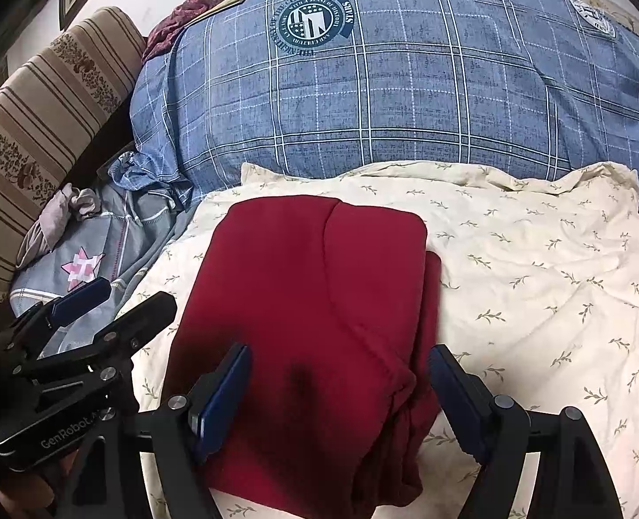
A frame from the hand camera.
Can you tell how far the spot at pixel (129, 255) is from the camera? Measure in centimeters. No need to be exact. 44
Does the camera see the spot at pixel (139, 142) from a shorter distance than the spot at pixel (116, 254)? No
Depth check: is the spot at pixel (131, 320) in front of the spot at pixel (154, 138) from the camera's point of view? Yes
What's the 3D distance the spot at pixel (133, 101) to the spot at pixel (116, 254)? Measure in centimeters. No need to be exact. 44
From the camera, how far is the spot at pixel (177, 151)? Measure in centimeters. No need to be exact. 52
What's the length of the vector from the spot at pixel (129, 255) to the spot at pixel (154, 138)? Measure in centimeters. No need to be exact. 30
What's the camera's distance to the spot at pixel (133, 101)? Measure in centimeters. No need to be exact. 51
